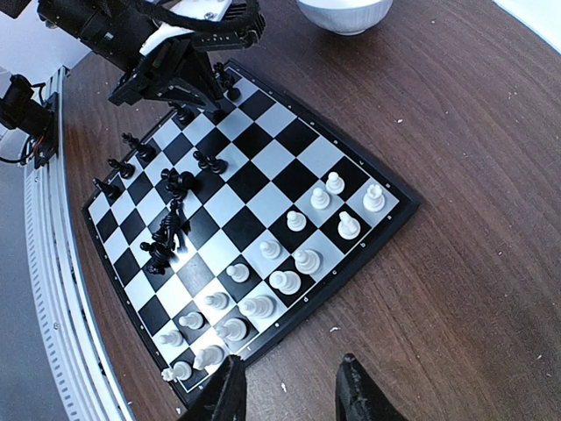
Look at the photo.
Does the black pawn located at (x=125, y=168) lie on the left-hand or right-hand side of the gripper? Left
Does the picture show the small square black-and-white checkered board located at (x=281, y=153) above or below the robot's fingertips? Above
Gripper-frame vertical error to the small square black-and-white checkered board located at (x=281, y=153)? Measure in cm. Up 2.3 centimetres
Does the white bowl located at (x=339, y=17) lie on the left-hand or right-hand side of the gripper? Right
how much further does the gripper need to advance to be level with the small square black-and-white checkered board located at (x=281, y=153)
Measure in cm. 21.2 centimetres
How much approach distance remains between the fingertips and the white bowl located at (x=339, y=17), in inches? 10.6 inches
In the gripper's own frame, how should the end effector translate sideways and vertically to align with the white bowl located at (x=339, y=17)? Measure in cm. Right 5.6 centimetres, then up 16.6 centimetres
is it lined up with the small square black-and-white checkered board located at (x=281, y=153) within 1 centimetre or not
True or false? False
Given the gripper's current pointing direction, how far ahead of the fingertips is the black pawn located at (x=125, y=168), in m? 0.245 metres
